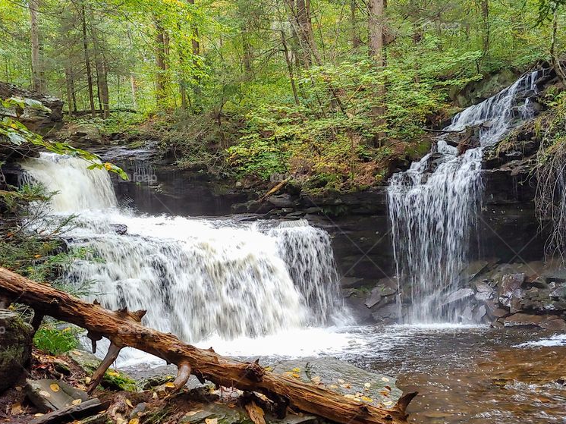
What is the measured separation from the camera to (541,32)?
12480mm

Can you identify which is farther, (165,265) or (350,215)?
(350,215)

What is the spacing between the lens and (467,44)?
15989 millimetres

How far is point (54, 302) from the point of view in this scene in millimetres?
3965

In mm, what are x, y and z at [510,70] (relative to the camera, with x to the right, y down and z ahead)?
(6828, -4262, 14840)

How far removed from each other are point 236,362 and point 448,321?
9045 millimetres

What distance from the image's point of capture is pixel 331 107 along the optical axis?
15693 millimetres

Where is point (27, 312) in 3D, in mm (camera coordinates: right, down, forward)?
(-2533, 993, 4745)

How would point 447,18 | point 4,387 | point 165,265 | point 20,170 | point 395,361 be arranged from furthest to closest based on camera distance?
point 447,18 → point 20,170 → point 165,265 → point 395,361 → point 4,387

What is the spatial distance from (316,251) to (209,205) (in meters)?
4.72

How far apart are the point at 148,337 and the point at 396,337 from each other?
7166 mm

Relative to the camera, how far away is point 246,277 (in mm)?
10804

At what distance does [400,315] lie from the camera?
1200 centimetres

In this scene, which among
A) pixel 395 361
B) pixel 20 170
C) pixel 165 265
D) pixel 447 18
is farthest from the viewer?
pixel 447 18

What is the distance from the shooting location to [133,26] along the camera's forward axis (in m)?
7.69

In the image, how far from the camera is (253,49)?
1912 centimetres

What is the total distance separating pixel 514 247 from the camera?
11934 millimetres

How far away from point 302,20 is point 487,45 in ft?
19.5

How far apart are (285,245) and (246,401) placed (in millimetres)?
8271

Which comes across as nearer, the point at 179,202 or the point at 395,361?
the point at 395,361

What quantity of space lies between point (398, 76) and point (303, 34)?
5.16 metres

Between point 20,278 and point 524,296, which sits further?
point 524,296

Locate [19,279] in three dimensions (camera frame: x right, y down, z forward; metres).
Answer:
(-2.22, 0.57, 4.04)
